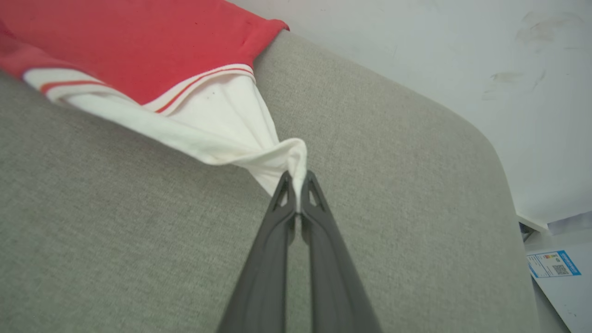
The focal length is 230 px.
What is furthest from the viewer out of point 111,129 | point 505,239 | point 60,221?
point 505,239

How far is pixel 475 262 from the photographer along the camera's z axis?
7.84 inches

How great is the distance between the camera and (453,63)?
42.0 cm

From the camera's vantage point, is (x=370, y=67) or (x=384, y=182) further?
(x=370, y=67)

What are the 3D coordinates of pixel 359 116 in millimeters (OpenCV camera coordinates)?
(70, -54, 248)

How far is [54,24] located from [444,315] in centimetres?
42.0

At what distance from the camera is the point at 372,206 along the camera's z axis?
19.3 centimetres

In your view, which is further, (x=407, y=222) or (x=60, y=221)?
(x=407, y=222)

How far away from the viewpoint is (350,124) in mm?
235

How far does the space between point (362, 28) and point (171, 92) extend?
38.4 centimetres

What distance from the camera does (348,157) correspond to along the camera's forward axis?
21.1 cm

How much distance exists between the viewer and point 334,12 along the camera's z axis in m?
0.417

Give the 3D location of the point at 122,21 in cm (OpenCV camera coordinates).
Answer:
(-17.9, -14.8, 22.2)

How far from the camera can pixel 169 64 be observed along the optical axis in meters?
0.209

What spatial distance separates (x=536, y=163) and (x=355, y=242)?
651 millimetres

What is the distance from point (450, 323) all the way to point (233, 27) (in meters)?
0.366

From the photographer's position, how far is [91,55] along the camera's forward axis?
0.188 meters
